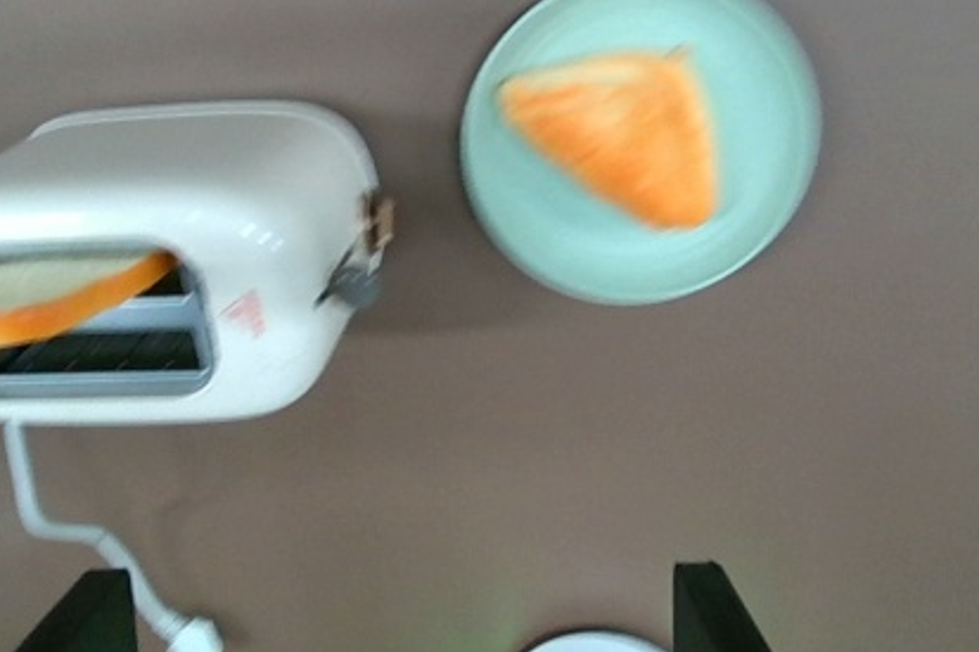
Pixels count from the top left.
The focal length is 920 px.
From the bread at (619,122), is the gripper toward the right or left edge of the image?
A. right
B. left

B.

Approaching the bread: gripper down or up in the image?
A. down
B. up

B.

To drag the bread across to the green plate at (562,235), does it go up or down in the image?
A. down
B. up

A.

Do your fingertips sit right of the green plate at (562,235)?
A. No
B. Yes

A.

